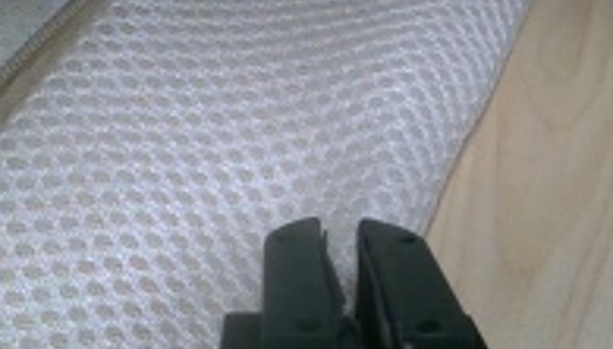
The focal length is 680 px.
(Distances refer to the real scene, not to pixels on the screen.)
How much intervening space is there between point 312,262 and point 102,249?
4.1 cm

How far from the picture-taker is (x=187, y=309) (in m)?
0.102

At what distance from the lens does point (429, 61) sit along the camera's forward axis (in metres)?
0.147

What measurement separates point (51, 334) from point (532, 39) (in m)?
0.123

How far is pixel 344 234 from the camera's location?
110mm

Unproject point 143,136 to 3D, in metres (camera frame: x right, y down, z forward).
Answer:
(-0.030, -0.007, 0.125)

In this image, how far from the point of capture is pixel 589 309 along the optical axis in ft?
0.423

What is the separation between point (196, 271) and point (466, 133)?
0.066 metres

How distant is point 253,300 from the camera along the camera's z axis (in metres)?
0.100

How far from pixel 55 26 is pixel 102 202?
0.122ft

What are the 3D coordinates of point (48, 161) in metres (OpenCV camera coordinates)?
(-0.045, -0.002, 0.117)

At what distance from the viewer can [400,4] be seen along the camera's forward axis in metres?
0.154

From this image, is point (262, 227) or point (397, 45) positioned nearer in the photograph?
point (262, 227)

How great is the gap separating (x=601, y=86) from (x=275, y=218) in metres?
0.092

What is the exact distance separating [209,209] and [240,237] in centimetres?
1.0

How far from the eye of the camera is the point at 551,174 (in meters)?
0.144

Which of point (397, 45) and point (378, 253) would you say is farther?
point (397, 45)

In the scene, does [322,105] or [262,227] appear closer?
[262,227]

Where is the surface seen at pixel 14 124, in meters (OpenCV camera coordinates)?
(-0.052, -0.009, 0.119)

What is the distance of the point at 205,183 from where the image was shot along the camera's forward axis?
0.123 m

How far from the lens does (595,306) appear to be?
0.129 meters
